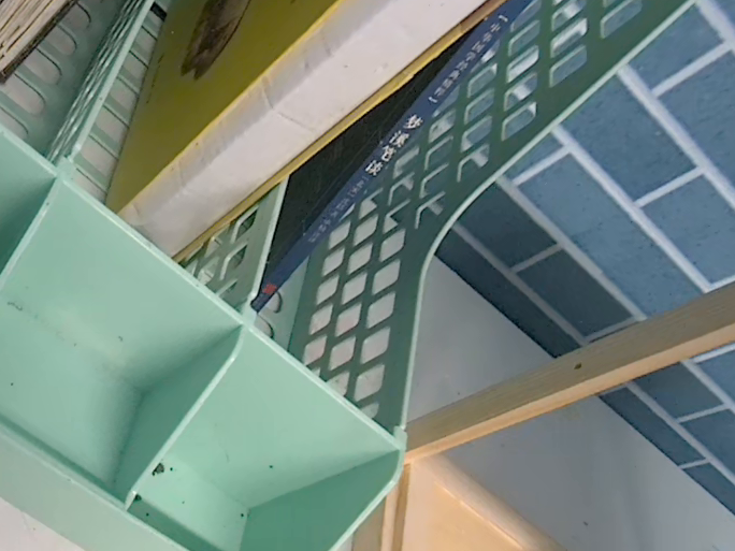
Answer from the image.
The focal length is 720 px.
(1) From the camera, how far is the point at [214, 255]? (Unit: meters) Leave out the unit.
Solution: 0.329
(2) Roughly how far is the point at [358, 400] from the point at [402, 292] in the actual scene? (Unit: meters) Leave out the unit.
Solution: 0.053
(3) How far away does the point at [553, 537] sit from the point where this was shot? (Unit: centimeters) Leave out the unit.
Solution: 54.3
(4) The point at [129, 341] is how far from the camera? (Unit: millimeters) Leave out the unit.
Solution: 272
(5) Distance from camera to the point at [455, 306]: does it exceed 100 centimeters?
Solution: nope
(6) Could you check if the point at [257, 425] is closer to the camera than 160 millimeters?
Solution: nope
